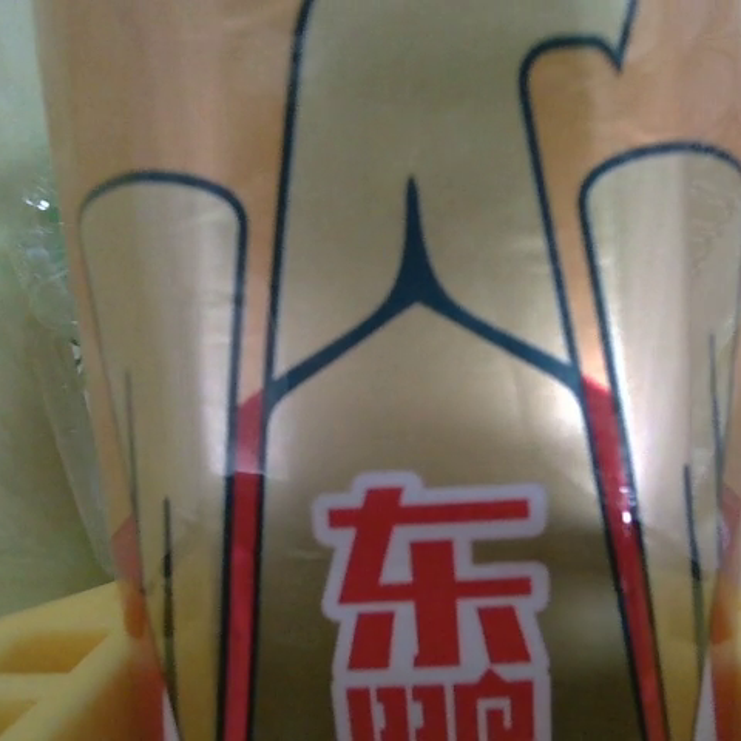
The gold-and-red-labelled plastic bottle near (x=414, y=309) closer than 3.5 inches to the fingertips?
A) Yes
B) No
A) Yes
